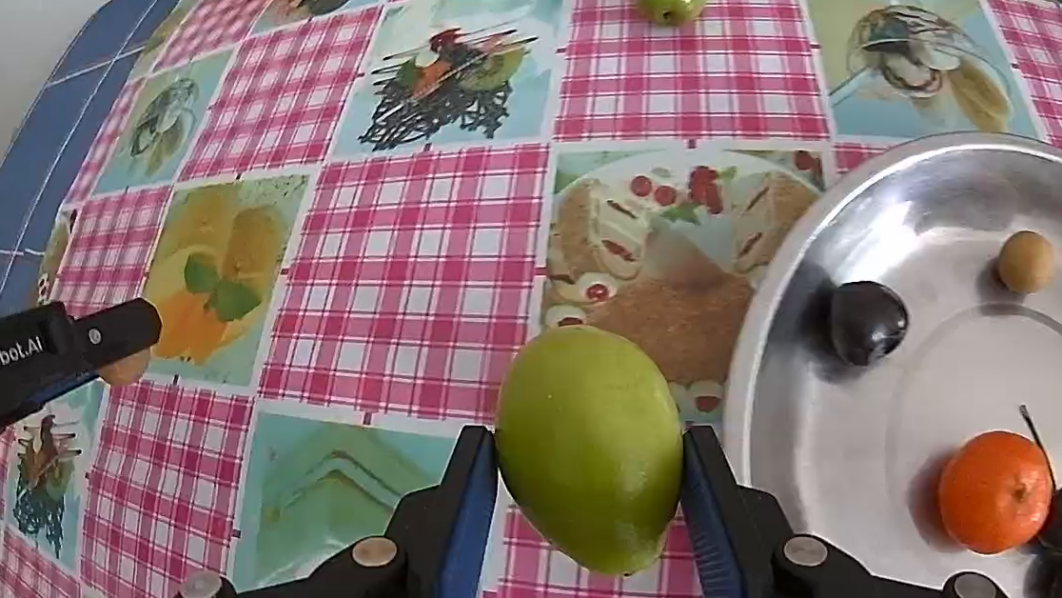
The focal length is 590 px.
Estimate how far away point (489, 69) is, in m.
0.283
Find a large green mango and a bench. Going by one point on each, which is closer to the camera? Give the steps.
Large green mango: at (589, 448), depth ≈ 10.5 cm
Bench: at (432, 248), depth ≈ 24.3 cm
Depths: 10.5 < 24.3
Closer: large green mango
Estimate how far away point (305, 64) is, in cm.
31.6
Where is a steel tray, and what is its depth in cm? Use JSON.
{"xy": [784, 305], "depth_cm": 17.6}
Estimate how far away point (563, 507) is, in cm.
10.6
